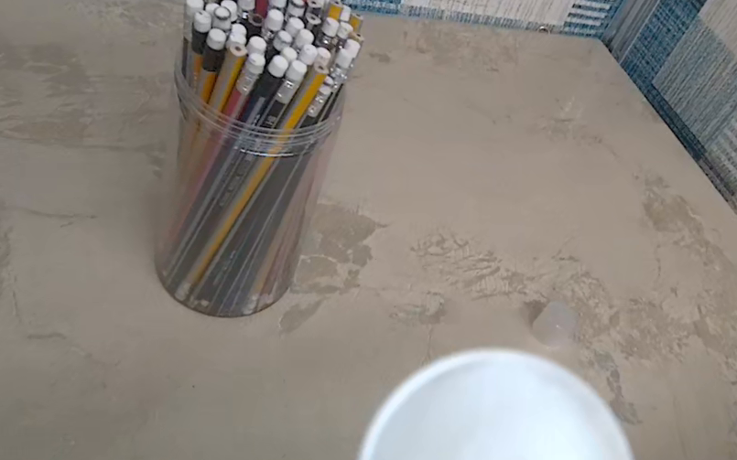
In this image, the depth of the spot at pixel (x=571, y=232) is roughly 54.6 centimetres.
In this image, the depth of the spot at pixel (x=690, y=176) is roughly 67.0 centimetres.
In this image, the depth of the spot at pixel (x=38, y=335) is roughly 37.5 centimetres.
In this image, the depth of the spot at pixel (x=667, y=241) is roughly 58.0 centimetres.
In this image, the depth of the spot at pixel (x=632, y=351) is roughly 47.9 centimetres.
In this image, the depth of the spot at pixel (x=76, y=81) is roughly 49.5 centimetres.
